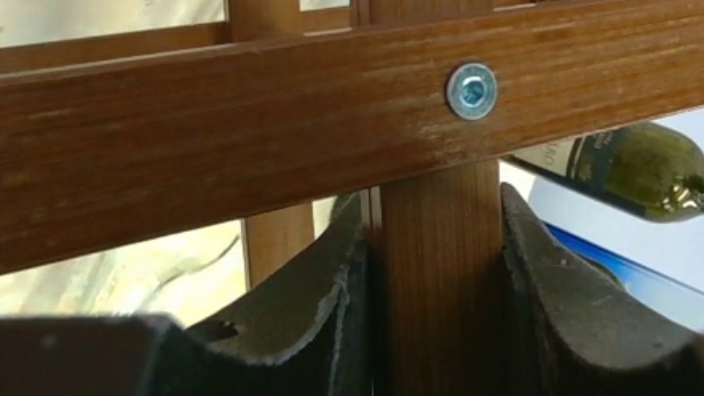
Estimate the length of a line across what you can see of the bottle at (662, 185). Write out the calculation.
Actual span ≈ 6.9 cm
Endpoints: (649, 219), (682, 134)
Span in the image = √((682 − 649)² + (219 − 134)²) = 91 px
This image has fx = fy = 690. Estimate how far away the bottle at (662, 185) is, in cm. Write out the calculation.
Depth = focal length × actual span ÷ span in the image = 690 × 6.9 ÷ 91 = 52.3 cm
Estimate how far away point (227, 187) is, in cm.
8.4
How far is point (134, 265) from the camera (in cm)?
34.8
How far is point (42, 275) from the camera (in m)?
0.303
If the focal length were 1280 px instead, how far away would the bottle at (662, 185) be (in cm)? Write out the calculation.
Depth = focal length × actual span ÷ span in the image = 1280 × 6.9 ÷ 91 = 97.1 cm
